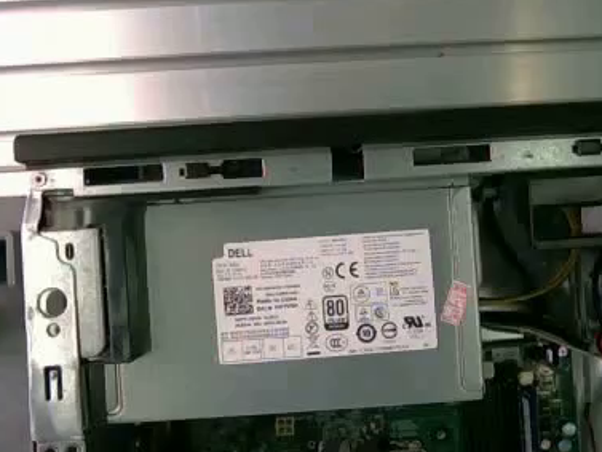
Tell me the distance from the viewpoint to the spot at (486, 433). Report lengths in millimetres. Around 358 mm.
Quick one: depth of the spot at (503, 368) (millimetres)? About 357 mm.
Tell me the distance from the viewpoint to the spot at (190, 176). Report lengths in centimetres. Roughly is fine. Roughly 21 cm.
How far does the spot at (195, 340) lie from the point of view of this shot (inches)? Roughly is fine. 9 in, roughly.
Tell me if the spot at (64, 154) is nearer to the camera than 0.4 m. yes
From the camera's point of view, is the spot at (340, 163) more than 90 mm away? yes
